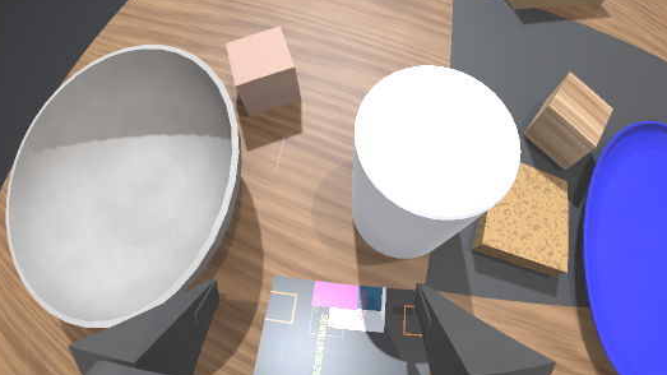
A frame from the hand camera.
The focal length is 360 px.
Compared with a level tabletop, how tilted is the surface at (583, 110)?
Approx. 0 deg

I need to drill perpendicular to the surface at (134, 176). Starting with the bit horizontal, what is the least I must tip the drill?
Approx. 90 deg

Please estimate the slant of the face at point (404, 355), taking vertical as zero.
Approx. 67 deg

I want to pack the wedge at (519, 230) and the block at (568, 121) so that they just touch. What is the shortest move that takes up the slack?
Approx. 0.007 m

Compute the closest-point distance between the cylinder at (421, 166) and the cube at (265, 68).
Approx. 0.061 m

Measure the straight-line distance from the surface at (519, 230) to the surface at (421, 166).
Approx. 0.099 m

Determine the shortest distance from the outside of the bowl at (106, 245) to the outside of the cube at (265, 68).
Approx. 0.010 m

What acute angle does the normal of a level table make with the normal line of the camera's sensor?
Approx. 19 deg

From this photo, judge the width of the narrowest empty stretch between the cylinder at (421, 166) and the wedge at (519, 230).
Approx. 0.014 m

